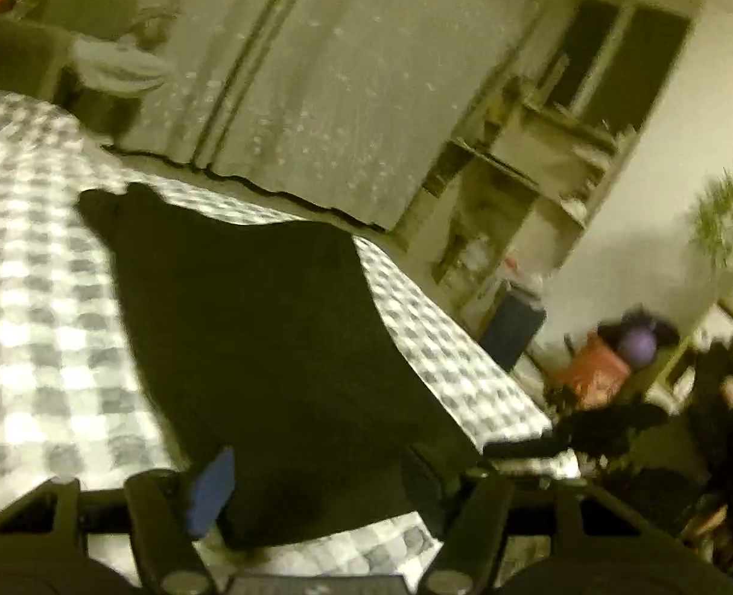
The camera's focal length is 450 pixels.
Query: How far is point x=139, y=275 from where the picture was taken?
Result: approx. 0.27 m
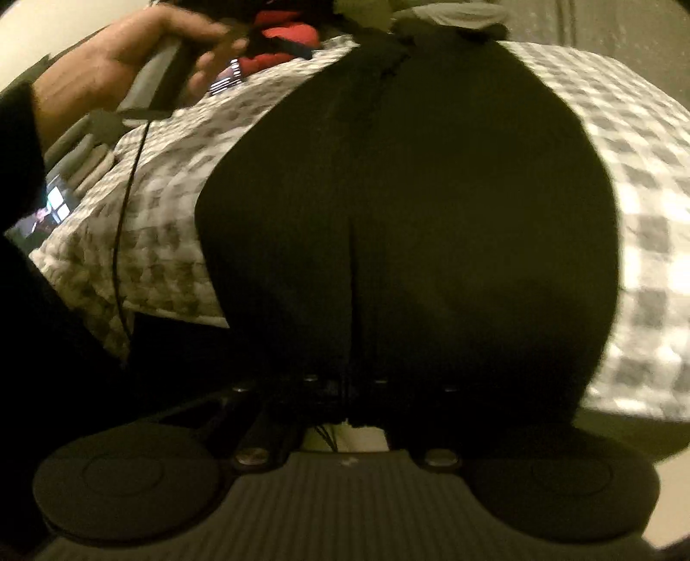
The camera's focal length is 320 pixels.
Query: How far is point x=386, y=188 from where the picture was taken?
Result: approx. 0.13 m
